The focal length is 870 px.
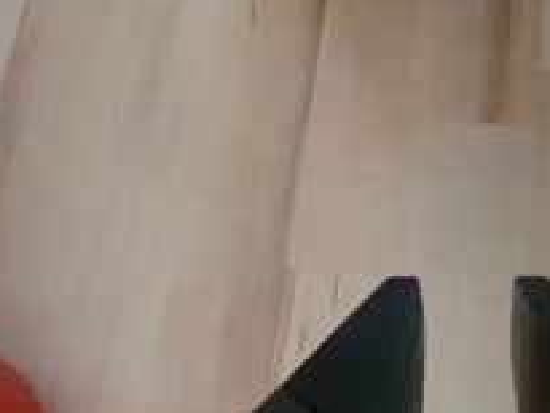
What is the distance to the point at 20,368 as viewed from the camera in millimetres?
355

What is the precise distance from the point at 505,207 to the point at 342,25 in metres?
0.107

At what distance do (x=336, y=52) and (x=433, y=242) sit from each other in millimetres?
93

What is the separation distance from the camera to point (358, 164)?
350mm

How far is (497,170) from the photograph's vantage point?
0.336 meters

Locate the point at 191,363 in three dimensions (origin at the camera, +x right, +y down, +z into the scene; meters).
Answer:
(-0.030, 0.059, 0.340)

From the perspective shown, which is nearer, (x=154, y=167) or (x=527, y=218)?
(x=527, y=218)

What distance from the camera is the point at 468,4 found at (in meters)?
0.362

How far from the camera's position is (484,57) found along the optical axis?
35.3 cm

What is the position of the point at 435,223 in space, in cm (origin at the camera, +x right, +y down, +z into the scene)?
(6.3, 0.7, 33.5)

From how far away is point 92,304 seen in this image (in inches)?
14.03

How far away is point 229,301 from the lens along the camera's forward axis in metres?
0.344

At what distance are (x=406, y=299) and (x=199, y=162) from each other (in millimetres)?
274

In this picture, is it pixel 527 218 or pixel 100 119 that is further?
pixel 100 119

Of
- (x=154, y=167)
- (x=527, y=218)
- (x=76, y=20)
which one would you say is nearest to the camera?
(x=527, y=218)

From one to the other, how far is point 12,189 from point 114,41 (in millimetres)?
77

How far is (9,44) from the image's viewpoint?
405 mm

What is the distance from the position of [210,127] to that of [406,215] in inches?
3.59

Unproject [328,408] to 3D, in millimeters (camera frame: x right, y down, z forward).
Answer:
(5, 16, 71)

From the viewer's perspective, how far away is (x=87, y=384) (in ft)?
1.137

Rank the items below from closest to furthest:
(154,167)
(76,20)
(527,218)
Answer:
(527,218) < (154,167) < (76,20)

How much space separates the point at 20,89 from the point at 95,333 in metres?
0.117
